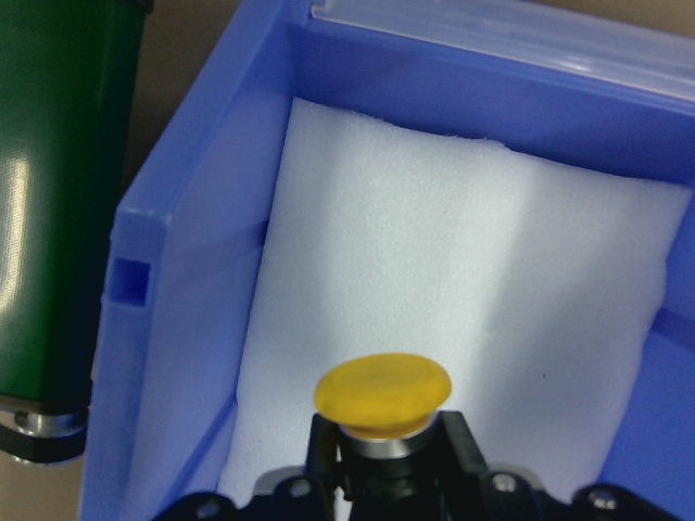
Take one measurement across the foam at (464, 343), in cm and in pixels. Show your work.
Actual size ≈ 17.1 cm
Opposite edges: (255, 299), (633, 380)
Apparent size = √((633 − 255)² + (380 − 299)²) = 387 px
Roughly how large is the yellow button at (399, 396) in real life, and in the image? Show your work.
Actual size ≈ 3.9 cm
Opposite edges: (314, 396), (447, 396)
Apparent size = 447 − 314 = 133 px
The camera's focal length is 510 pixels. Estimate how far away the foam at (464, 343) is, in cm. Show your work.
Distance from the camera = focal length × actual size ÷ apparent size = 510 × 17.1 ÷ 387 = 22.5 cm
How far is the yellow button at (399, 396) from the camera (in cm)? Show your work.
Distance from the camera = focal length × actual size ÷ apparent size = 510 × 3.9 ÷ 133 = 15.0 cm
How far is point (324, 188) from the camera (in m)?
0.213
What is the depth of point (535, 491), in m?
0.112
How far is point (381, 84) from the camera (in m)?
0.191
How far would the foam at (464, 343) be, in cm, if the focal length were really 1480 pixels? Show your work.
Distance from the camera = focal length × actual size ÷ apparent size = 1480 × 17.1 ÷ 387 = 65.4 cm
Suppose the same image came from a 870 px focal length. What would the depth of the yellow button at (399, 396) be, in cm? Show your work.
Distance from the camera = focal length × actual size ÷ apparent size = 870 × 3.9 ÷ 133 = 25.5 cm
